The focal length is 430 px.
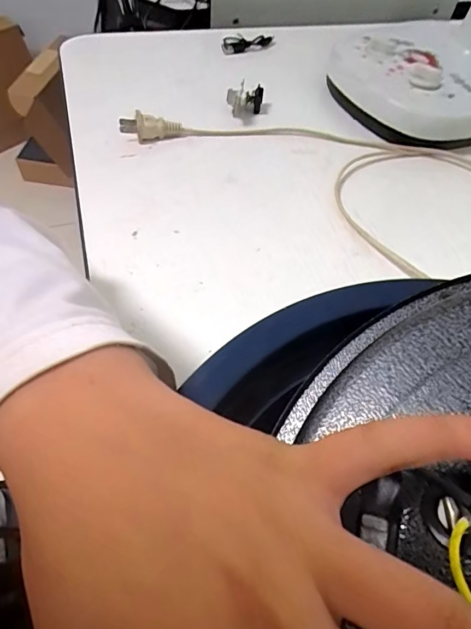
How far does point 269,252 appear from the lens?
33.9 centimetres

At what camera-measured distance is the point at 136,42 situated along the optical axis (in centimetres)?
52.5

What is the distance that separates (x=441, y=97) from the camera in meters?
0.404

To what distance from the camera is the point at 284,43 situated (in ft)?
1.735

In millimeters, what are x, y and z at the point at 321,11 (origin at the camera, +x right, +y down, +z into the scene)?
(135, -475, 671)

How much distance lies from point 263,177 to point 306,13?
0.448 metres

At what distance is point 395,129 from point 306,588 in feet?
1.384

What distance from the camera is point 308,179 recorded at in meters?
0.382

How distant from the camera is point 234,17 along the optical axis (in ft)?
1.929

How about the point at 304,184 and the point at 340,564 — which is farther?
the point at 304,184

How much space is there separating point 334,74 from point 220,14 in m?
0.235

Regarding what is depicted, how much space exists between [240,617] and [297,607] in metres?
0.013

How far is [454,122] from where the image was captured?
0.407 m

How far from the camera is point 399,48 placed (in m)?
0.440

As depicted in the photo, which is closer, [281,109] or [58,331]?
[58,331]

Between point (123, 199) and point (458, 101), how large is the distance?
0.326m

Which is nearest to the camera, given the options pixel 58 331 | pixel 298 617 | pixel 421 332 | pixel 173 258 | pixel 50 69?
pixel 298 617

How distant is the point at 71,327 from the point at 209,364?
0.193 ft

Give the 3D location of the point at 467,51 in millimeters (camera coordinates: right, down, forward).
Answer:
(250, -283, 460)

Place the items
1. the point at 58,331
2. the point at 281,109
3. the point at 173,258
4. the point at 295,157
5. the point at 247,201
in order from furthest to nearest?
the point at 281,109 > the point at 295,157 > the point at 247,201 > the point at 173,258 > the point at 58,331

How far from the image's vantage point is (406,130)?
1.353ft

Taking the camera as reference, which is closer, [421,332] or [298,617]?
[298,617]

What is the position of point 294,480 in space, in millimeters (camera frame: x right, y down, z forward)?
(16, 45, 117)
